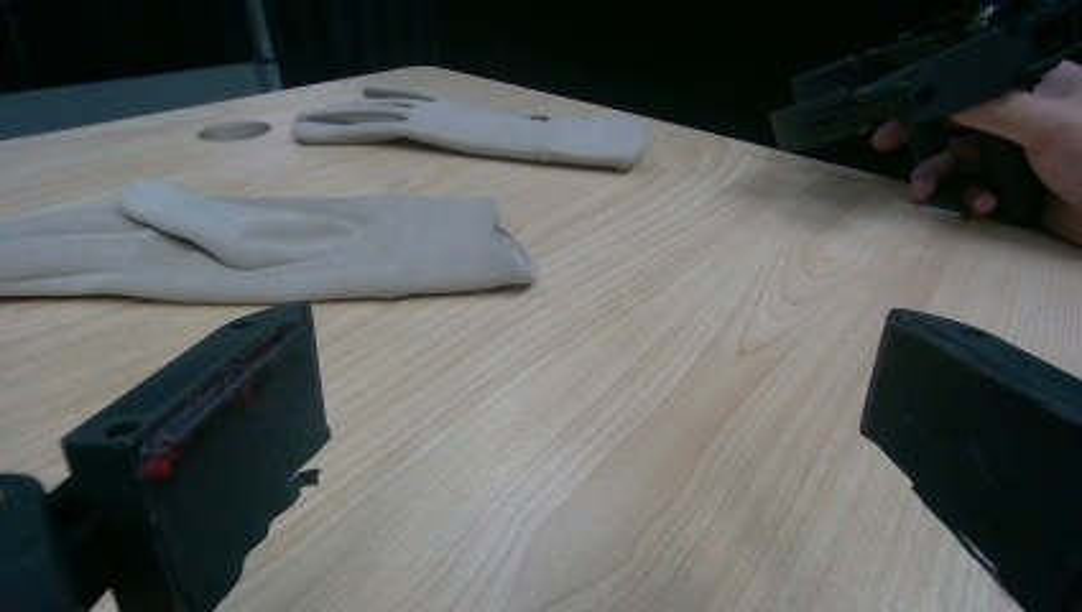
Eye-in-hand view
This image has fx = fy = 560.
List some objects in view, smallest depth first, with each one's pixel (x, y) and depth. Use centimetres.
- beige glove: [159, 240], 25.5 cm
- beige glove: [386, 116], 38.9 cm

